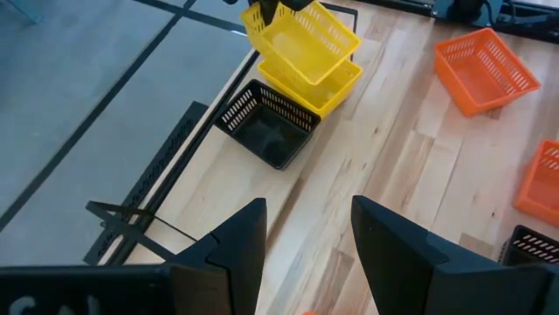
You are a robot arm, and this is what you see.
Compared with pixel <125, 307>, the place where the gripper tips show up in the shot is higher.
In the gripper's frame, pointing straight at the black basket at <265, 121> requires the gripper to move down.
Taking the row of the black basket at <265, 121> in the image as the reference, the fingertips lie below it.
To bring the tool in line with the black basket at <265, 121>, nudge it left.
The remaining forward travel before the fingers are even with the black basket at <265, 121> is 0.443 m.
